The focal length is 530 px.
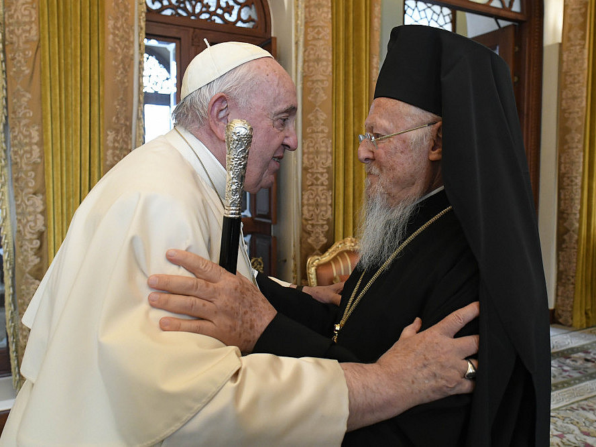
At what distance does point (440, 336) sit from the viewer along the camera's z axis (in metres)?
1.34

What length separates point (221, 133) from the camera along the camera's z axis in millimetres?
1707

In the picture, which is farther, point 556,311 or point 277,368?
point 556,311

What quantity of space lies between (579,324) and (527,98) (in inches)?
108

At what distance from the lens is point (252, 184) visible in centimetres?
191

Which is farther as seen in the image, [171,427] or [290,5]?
[290,5]

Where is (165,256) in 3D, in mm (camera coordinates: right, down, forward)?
(-305, 76, 1220)

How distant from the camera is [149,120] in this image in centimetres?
435

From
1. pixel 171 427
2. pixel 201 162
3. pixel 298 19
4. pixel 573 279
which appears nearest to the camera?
pixel 171 427

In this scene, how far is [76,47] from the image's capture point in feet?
11.6

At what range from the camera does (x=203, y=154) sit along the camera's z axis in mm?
1696

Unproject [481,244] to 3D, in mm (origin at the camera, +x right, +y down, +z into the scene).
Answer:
(470, 55, 1355)

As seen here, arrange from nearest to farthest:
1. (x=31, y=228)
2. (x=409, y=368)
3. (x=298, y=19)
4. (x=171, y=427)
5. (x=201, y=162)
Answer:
(x=171, y=427)
(x=409, y=368)
(x=201, y=162)
(x=31, y=228)
(x=298, y=19)

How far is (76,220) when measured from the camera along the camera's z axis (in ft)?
4.70

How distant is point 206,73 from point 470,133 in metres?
0.89

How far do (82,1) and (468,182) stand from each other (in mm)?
3194

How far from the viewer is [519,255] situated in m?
1.37

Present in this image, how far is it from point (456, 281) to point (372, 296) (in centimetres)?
38

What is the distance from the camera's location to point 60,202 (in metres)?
3.56

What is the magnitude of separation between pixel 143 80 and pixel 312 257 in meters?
1.80

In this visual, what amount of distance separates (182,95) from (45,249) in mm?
2215

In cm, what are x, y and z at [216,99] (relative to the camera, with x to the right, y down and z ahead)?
(-26, -40, 170)
